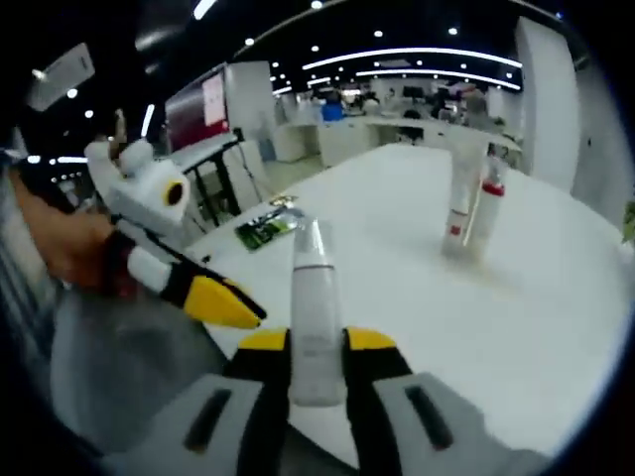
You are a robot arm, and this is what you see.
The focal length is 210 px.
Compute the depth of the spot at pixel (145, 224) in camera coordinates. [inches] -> 5.3
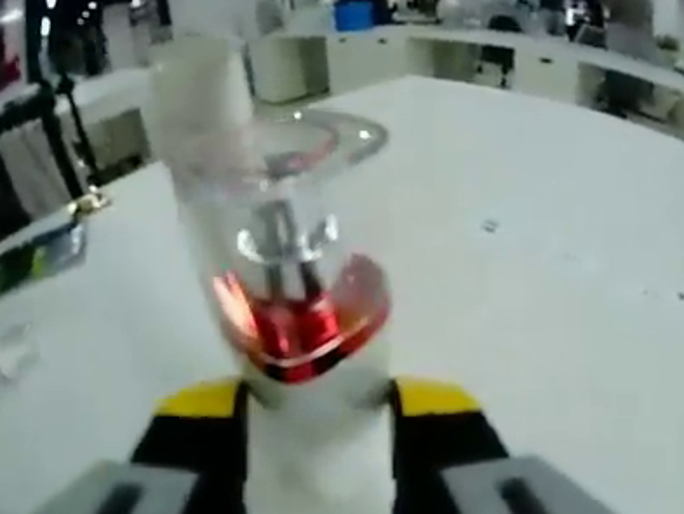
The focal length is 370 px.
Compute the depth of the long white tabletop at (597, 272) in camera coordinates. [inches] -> 9.8
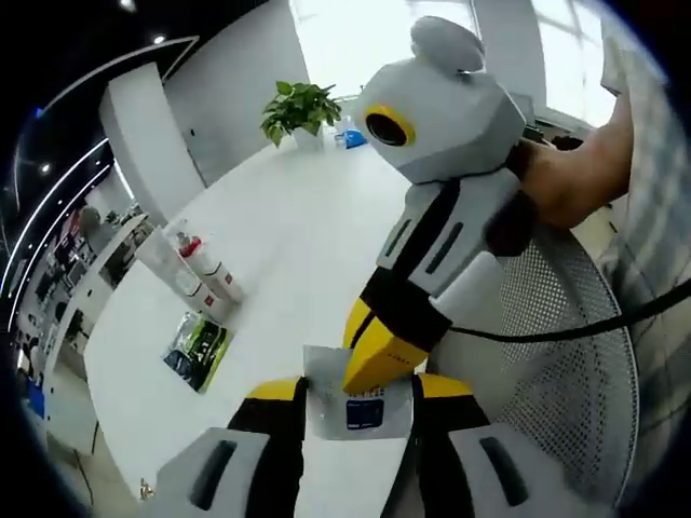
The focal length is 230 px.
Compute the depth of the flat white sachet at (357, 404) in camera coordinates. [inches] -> 4.4
